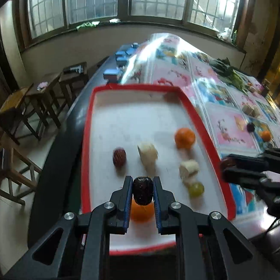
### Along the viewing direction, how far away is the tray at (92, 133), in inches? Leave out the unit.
8.9

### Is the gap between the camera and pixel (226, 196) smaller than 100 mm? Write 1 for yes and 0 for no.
0

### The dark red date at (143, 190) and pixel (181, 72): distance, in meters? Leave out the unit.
0.397

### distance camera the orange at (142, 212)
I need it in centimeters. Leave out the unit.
14.0

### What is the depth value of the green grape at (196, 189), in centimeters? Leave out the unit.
16.6

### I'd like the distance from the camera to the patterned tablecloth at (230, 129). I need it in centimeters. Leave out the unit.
27.0

